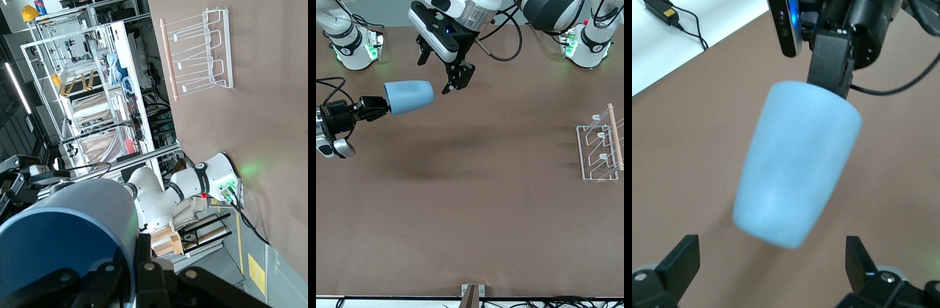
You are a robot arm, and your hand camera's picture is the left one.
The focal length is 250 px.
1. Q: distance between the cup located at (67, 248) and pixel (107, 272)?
Approx. 87 mm.
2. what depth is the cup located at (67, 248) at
Approx. 186 mm.
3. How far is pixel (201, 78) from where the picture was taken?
Approx. 1013 mm.
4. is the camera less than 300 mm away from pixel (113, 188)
Yes.
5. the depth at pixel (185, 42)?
Approx. 1103 mm.
